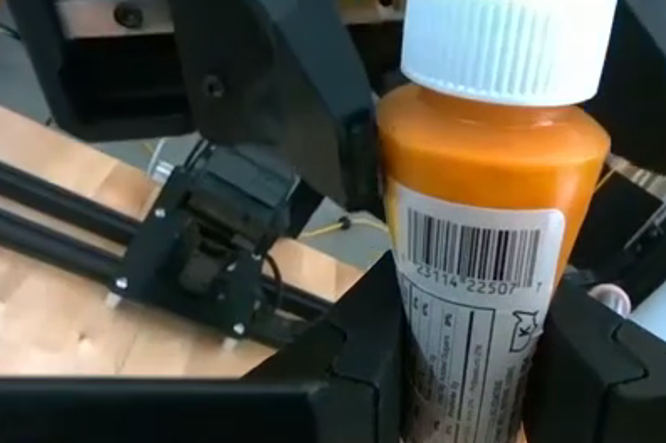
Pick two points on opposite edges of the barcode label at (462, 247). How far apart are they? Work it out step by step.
Real span ≈ 1.8 cm
Edges: (408, 238), (536, 260)
Span in pixels = √((536 - 408)² + (260 - 238)²) = 130 px
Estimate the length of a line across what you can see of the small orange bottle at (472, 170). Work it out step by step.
Real span ≈ 2.8 cm
Edges: (385, 166), (596, 178)
Span in pixels = √((596 - 385)² + (178 - 166)²) = 211 px
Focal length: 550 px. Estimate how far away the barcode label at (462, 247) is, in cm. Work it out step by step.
Distance = focal length × real span / span in pixels = 550 × 1.8 / 130 = 7.6 cm
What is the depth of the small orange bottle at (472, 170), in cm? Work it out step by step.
Distance = focal length × real span / span in pixels = 550 × 2.8 / 211 = 7.3 cm
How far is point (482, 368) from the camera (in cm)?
7.9
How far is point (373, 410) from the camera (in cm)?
6.0
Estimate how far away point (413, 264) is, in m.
0.078
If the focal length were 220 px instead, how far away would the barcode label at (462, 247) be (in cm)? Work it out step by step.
Distance = focal length × real span / span in pixels = 220 × 1.8 / 130 = 3.0 cm
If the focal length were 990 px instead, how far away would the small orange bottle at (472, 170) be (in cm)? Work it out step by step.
Distance = focal length × real span / span in pixels = 990 × 2.8 / 211 = 13.1 cm
